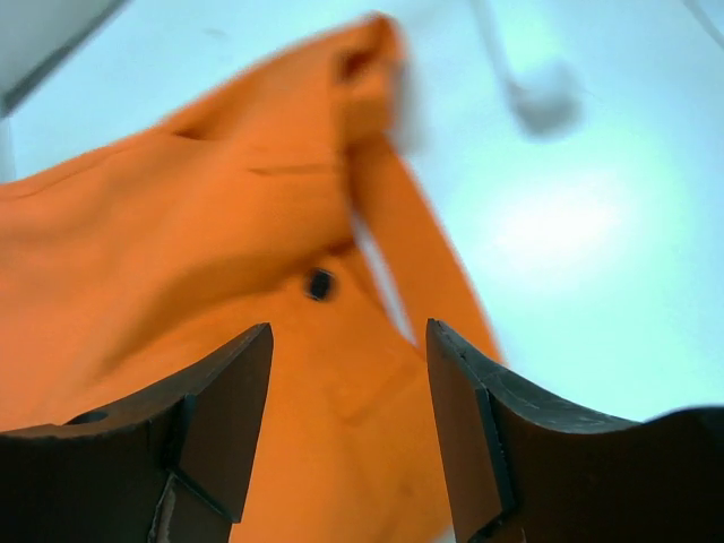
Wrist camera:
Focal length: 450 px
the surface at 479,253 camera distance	24.3 cm.
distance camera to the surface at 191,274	25.8 cm.
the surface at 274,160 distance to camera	25.1 cm.
